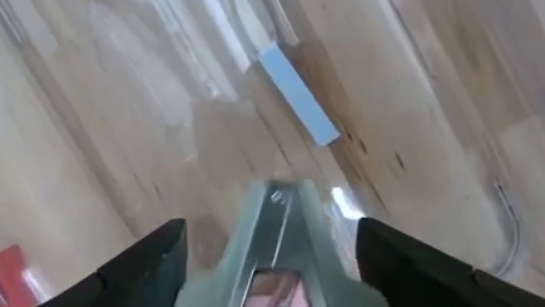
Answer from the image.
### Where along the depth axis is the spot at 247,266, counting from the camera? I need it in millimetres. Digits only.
97

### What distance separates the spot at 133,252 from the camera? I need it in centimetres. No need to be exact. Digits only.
8

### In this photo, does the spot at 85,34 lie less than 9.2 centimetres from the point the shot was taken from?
no

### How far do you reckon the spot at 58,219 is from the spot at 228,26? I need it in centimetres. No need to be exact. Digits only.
11

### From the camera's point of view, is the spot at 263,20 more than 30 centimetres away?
no

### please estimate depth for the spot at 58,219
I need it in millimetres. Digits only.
172

